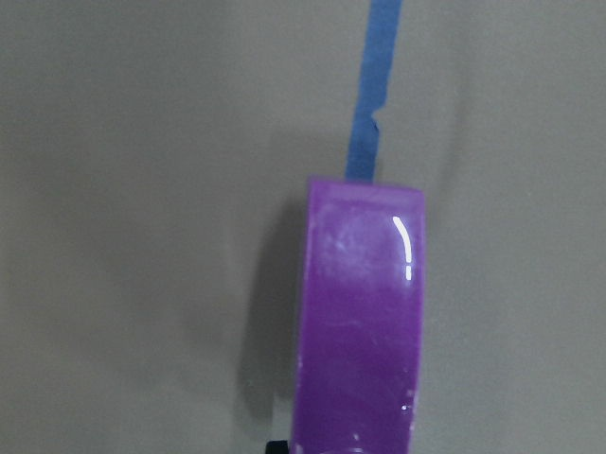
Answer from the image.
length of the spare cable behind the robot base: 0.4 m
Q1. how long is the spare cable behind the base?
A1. The spare cable is 0.4 m long.

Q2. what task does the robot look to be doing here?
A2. It's not certain, but it may be picking up or placing a purple block.

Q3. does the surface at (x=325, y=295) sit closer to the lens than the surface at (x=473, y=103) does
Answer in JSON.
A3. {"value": true}

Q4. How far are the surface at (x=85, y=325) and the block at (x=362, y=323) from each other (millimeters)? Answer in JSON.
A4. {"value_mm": 101}

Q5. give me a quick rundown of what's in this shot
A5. A glossy purple block sits in the lower middle of a plain grey surface, with a strip of blue tape running up from it to the top edge.

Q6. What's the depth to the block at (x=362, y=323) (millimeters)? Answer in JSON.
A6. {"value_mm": 116}

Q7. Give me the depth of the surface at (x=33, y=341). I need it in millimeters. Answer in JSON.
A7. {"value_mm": 156}

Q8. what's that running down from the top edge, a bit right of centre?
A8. a strip of blue tape

